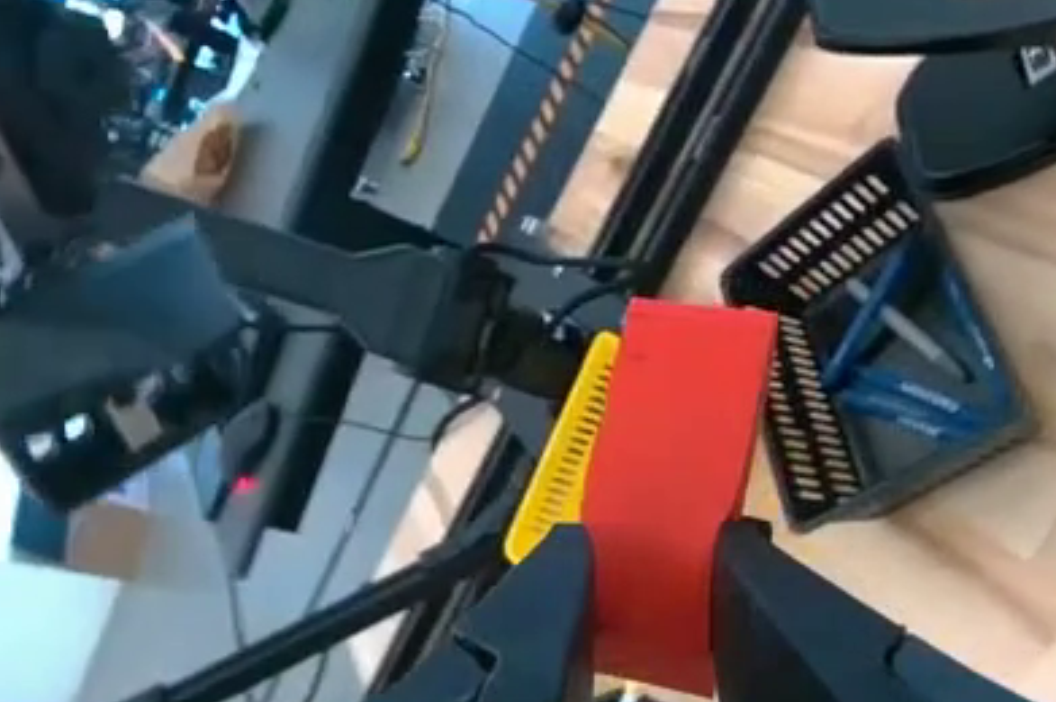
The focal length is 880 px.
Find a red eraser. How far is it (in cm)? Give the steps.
Position in the image: (671, 460)
Endpoints: (633, 680), (699, 305)
Span in pixels = sqrt((699 - 633)**2 + (680 - 305)**2) = 381 px
Physical span ~ 4.9 cm
Depth = focal length * physical span / span in pixels = 880 * 4.9 / 381 = 11.3 cm
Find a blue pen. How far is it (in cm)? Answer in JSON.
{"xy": [862, 325], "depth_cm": 43.3}
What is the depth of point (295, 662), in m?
0.597
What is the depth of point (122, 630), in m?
4.911
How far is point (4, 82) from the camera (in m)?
0.178
